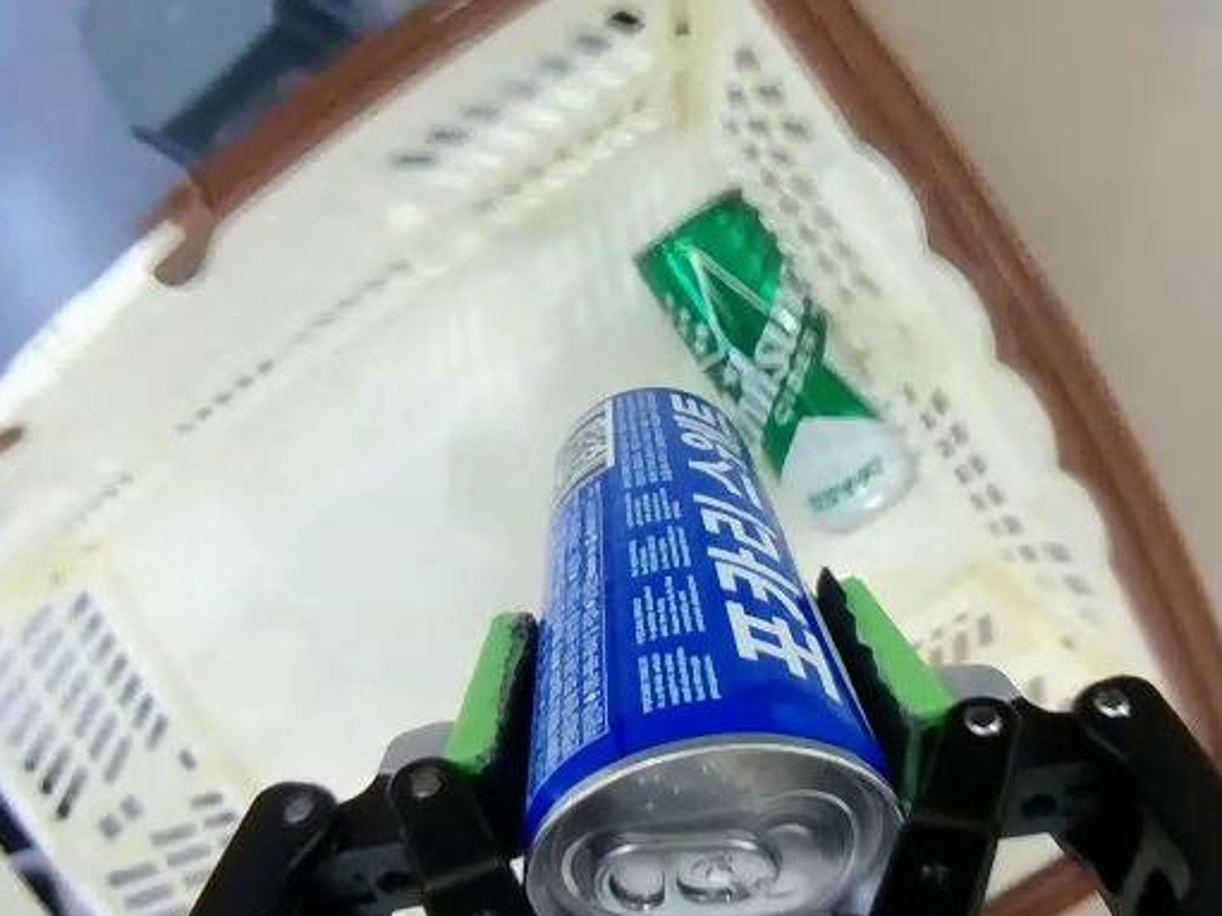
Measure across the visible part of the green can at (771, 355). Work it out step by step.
True span ≈ 12.7 cm
Edges: (687, 223), (872, 514)
Span in pixels = sqrt((872 - 687)^2 + (514 - 223)^2) = 345 px
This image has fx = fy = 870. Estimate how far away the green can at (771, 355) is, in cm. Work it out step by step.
Depth = focal length * true span / span in pixels = 870 * 12.7 / 345 = 32.0 cm
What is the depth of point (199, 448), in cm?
36.9
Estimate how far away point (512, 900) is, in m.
0.079
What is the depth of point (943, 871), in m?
0.072
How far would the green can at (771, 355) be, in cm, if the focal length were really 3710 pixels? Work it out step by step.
Depth = focal length * true span / span in pixels = 3710 * 12.7 / 345 = 136.6 cm
